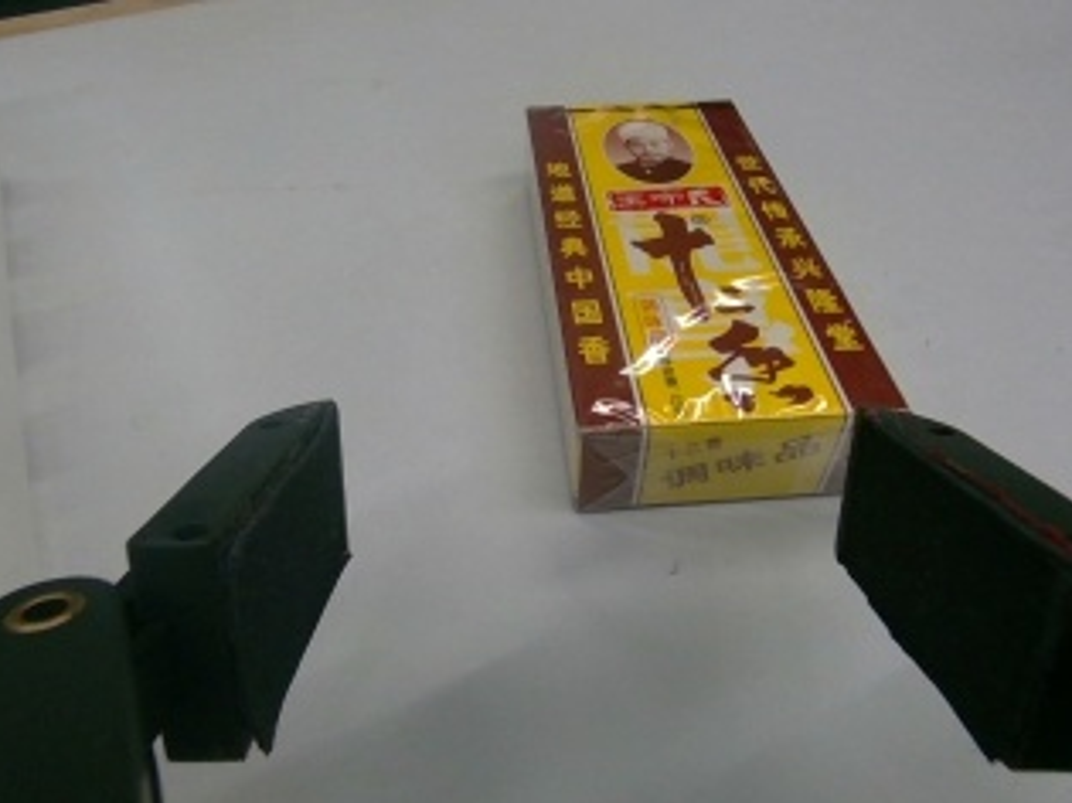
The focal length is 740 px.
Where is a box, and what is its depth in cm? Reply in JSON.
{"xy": [719, 365], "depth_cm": 13.3}
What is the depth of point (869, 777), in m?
0.109
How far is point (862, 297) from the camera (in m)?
0.183
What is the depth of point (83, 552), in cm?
13.6
